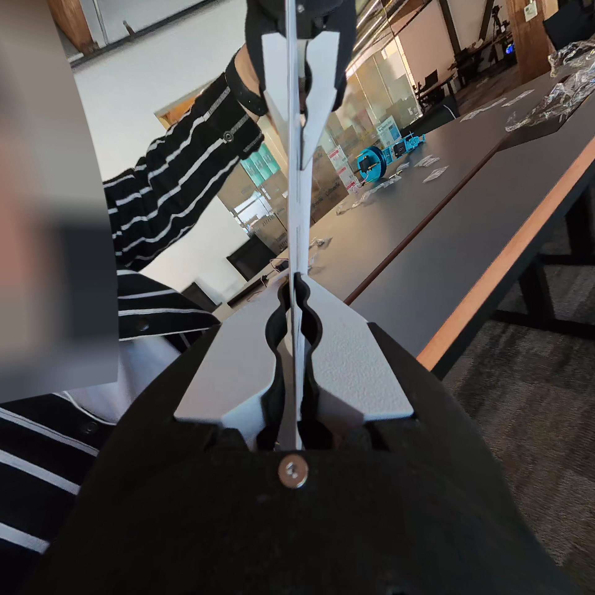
Input: how far past point (294, 135) is point (503, 361), depth-wise
(in m)
Output: 1.09 metres
Input: how far past point (278, 381) is point (569, 72), depth-wise
(in m)
Output: 0.56 metres
Input: how far past point (592, 259) is point (150, 53), depth-wise
(in m)
Output: 0.98 metres
Input: Give me the depth of point (496, 357). (in m)
Output: 1.28 metres
Input: Report the point-to-point distance between point (278, 381) and point (569, 72). (in m)
Output: 1.08 metres
